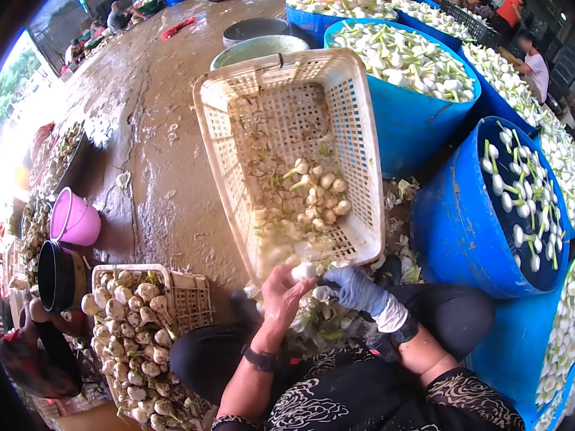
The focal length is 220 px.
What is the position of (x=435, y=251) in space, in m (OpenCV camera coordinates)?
(0.459, 0.113, 0.565)

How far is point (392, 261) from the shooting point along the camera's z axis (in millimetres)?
666

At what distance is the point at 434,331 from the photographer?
0.31 meters

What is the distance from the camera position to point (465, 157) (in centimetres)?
40.4

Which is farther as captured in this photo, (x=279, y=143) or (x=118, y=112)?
(x=118, y=112)

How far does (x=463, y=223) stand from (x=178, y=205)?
0.97m

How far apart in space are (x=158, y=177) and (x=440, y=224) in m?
1.10

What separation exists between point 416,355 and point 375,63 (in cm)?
69.9

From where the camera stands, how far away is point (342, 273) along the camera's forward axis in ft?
1.13

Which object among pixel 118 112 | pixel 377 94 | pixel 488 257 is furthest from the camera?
pixel 118 112

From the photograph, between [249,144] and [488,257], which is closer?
[488,257]

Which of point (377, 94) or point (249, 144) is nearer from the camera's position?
point (377, 94)

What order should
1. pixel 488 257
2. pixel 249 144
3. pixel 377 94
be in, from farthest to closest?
pixel 249 144
pixel 377 94
pixel 488 257

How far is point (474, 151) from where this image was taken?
360 millimetres

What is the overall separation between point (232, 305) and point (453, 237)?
69.9cm

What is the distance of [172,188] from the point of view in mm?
844

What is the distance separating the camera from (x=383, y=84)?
1.398 feet

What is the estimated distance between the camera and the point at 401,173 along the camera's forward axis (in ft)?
2.63

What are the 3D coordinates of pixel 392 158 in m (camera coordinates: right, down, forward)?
(0.391, -0.219, 0.740)

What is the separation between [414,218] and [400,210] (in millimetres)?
71

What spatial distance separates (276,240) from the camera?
0.68 metres

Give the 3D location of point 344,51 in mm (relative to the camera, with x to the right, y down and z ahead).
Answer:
(110, -342, 350)

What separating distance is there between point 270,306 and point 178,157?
2.804ft
